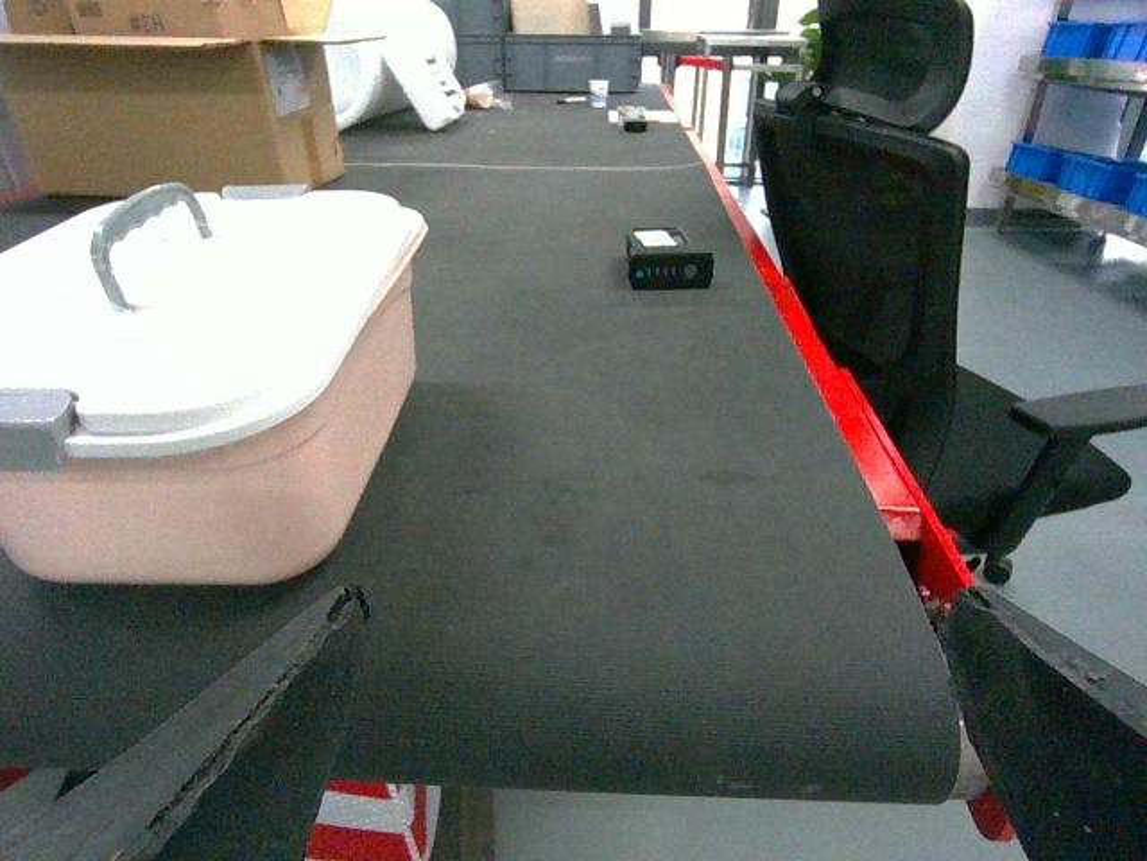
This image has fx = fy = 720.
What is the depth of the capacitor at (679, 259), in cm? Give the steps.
Actual size ~ 10.0 cm
Edge pixels: (628, 259), (712, 259)
Size in the image = 712 - 628 = 84 px
Depth = focal length * actual size / size in the image = 720 * 10.0 / 84 = 85.7 cm
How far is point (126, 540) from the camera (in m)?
0.376
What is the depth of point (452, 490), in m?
0.499
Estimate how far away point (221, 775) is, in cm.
7.0
